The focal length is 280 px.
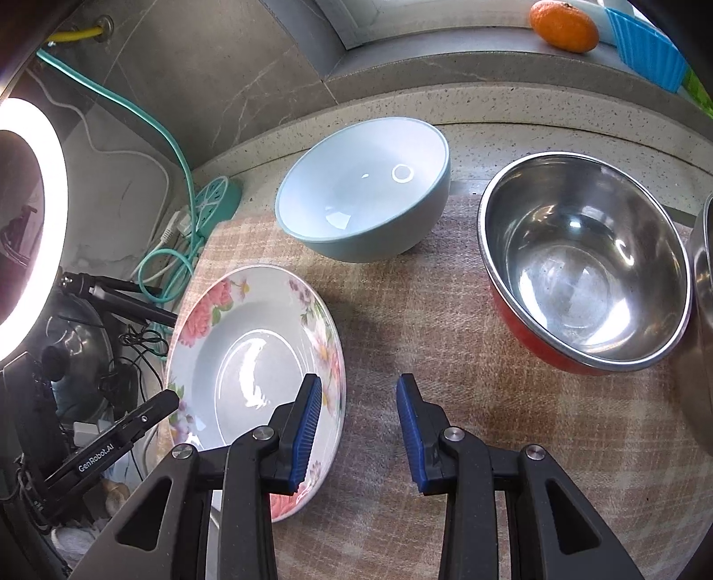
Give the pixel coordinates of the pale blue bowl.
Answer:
(370, 196)

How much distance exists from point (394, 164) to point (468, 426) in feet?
0.539

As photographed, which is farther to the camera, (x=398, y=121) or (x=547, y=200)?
(x=398, y=121)

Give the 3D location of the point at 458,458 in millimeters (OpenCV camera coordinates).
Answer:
(28, 42, 65)

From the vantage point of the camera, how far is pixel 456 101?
0.210 metres

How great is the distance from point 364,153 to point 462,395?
167 mm

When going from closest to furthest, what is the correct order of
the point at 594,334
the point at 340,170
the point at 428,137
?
the point at 594,334
the point at 428,137
the point at 340,170

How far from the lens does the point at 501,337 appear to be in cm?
13.4

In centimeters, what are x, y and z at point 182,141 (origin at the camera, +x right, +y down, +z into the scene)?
(-29.9, -28.7, 33.3)

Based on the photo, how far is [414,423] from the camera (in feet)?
0.275

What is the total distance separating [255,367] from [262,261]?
0.315ft

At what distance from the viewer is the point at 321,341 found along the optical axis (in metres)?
0.149

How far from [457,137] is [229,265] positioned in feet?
0.891

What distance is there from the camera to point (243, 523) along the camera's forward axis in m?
0.043

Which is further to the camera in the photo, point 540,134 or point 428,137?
point 540,134

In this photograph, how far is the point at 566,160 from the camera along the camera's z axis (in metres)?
0.095

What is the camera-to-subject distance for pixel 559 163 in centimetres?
9.7

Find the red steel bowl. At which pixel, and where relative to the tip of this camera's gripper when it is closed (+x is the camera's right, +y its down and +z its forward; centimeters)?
(584, 268), offset (12.7, -6.0, -1.3)

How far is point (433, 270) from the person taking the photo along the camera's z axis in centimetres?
16.4
